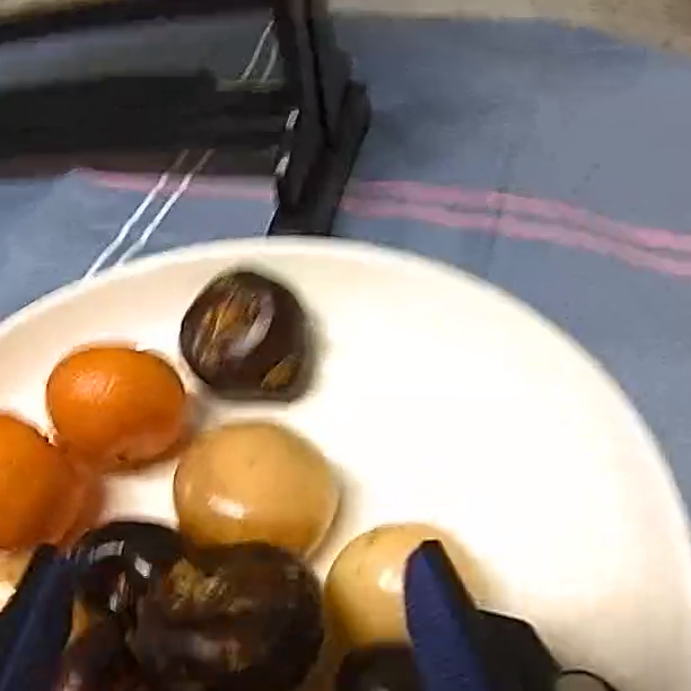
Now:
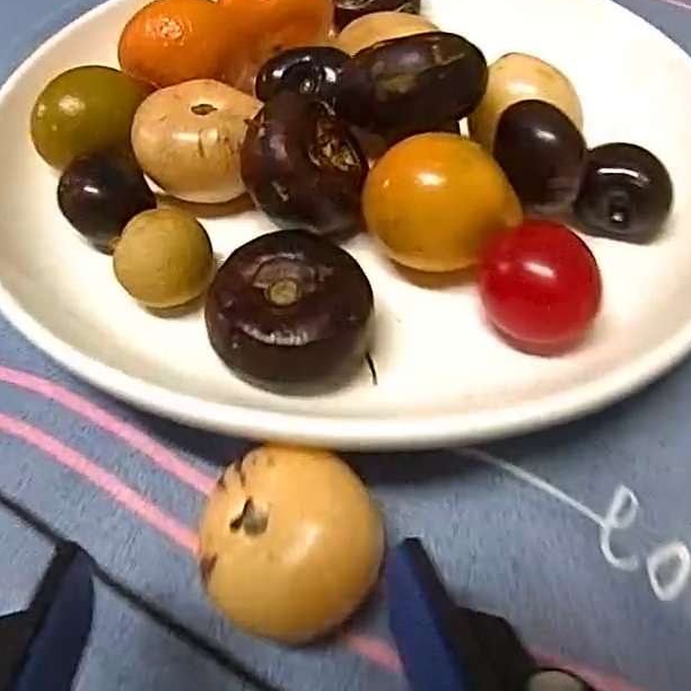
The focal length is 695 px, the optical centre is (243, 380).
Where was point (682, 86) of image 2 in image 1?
[633, 498]
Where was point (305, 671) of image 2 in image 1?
out of view
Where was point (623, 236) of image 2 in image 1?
out of view
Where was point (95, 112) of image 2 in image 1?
out of view
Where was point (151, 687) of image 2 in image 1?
out of view
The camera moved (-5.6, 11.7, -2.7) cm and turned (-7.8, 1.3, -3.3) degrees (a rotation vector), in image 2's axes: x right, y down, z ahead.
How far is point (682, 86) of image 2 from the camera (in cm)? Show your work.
Match in image 1: (633, 498)
Lens distortion: too large to triangulate
Depth by eye ≈ 19.1 cm
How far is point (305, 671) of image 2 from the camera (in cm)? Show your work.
Match in image 1: out of view, so can't triangulate
Depth by eye ≈ 13.9 cm
